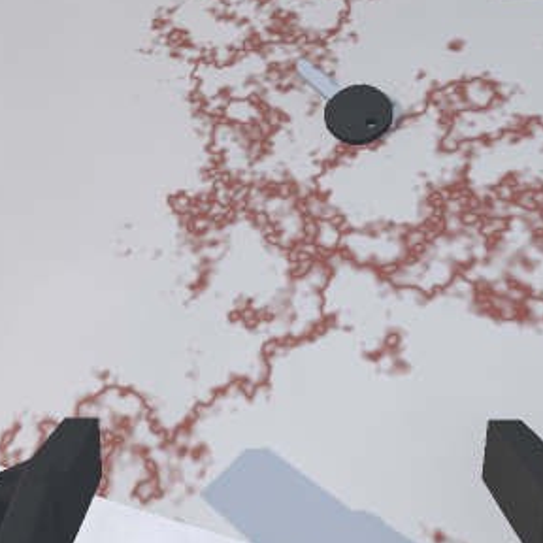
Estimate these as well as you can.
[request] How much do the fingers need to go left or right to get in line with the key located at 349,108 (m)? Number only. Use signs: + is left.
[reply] -0.025
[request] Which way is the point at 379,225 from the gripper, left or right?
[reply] right
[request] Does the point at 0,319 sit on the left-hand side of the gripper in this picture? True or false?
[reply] true
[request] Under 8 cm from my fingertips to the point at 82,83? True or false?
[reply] false
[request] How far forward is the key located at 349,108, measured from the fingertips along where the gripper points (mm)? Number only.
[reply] 87
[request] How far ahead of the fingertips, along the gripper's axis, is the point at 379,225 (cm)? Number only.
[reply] 5.9
